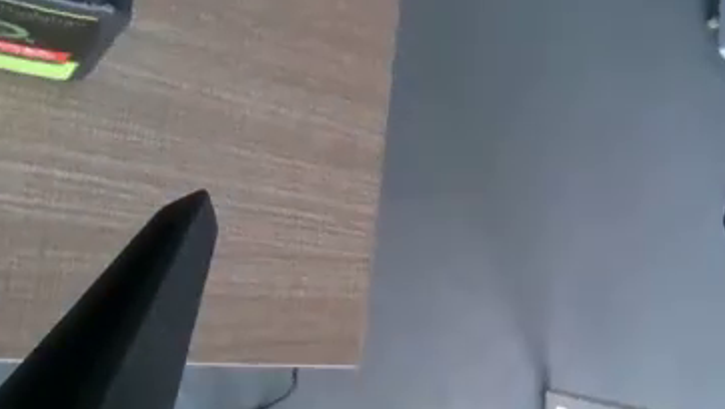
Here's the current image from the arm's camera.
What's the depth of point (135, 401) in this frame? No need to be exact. 3 inches
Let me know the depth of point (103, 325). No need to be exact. 4 inches
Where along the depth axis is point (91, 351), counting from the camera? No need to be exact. 3 inches
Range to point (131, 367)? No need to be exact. 3 inches
